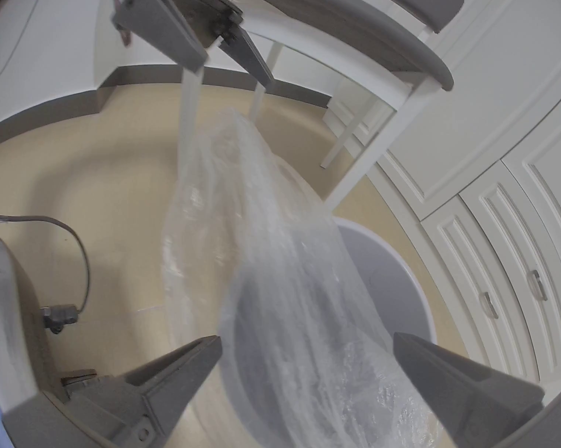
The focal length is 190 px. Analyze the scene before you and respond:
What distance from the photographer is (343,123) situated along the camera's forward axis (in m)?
0.894

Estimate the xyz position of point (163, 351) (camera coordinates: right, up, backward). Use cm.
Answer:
(-19.7, -19.9, -24.9)

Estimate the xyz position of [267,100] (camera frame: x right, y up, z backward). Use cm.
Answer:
(-8.0, 66.2, -94.3)

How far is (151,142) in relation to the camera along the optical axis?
499 millimetres

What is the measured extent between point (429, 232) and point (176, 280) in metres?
0.793

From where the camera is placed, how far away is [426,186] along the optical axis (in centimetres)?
57.9

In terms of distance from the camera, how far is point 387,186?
74.2cm

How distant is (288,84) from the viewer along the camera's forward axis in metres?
0.989

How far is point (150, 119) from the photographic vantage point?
561 millimetres

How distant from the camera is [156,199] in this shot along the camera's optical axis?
1.323 feet

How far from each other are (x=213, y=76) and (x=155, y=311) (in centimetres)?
107.3

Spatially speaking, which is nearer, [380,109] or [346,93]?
[380,109]

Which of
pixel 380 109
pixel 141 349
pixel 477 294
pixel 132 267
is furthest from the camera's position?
pixel 380 109

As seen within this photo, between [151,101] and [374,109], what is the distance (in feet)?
3.027

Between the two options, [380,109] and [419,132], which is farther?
[380,109]

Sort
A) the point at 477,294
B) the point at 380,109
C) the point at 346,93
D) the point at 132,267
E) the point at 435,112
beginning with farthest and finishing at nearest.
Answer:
the point at 346,93 > the point at 380,109 > the point at 435,112 > the point at 477,294 > the point at 132,267

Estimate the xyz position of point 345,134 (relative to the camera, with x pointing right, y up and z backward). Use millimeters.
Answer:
(213, 310, -602)

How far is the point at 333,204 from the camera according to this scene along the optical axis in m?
0.371

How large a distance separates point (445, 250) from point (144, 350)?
2.871 feet

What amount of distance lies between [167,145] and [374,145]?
54.8 cm

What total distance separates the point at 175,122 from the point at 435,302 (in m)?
1.111

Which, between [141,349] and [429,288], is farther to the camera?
[429,288]

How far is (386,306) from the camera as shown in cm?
21.7
